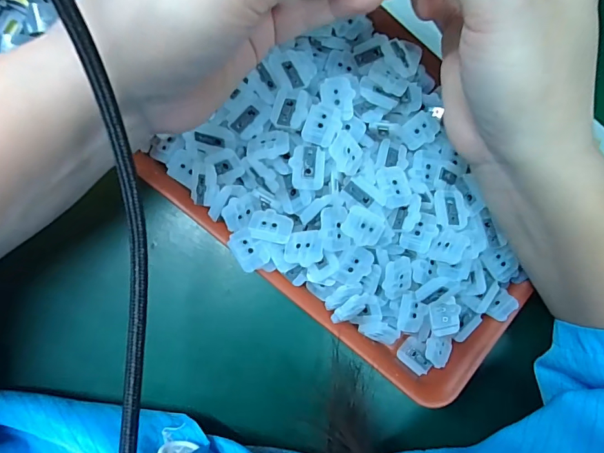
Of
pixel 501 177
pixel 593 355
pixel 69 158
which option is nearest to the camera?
pixel 69 158

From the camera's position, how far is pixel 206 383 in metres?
0.24

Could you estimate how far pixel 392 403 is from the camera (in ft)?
0.81

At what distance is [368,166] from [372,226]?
34 millimetres

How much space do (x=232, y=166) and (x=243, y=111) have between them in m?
0.03

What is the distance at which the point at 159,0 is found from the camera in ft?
0.41

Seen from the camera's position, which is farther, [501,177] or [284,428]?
[284,428]

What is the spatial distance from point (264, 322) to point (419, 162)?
0.13 meters

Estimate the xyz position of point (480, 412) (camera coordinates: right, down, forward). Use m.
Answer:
(0.108, 0.112, 0.247)

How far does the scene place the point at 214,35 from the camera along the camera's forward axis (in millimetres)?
133

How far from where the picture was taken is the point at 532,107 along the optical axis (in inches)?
5.62

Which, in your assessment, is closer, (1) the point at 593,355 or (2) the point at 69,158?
(2) the point at 69,158

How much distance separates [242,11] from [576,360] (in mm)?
221

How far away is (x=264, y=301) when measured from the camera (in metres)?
0.25

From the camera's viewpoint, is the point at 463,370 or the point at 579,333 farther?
the point at 463,370

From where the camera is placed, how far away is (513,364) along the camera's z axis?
251mm

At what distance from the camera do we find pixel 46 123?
139 millimetres

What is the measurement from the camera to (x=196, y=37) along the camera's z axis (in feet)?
0.43

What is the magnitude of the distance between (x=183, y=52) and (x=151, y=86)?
0.02m

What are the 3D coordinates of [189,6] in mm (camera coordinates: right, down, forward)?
(-33, -66, 126)

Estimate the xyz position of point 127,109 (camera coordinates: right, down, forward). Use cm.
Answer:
(-5.9, -4.0, 14.5)

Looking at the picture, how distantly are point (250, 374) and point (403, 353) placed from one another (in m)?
0.09

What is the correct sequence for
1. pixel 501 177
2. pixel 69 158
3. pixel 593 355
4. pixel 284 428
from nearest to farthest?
pixel 69 158 < pixel 501 177 < pixel 593 355 < pixel 284 428
